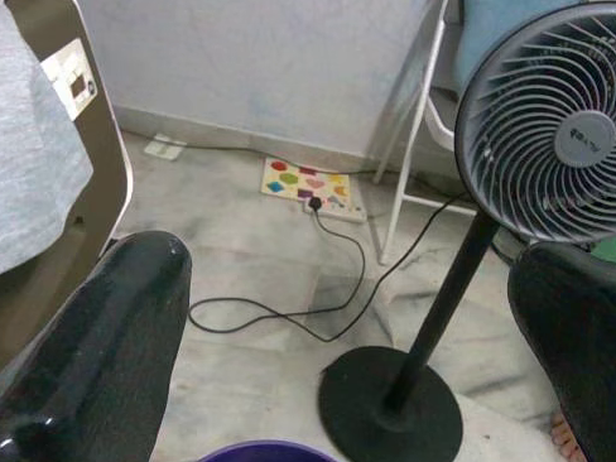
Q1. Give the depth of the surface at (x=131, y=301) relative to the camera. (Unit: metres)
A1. 0.072 m

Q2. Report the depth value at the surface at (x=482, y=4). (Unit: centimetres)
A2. 123.4 cm

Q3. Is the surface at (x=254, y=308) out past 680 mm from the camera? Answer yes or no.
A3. yes

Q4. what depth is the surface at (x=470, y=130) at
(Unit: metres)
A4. 0.550 m

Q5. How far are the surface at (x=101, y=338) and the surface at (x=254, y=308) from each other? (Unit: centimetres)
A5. 108.4 cm

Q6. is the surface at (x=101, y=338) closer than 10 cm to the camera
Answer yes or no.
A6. yes

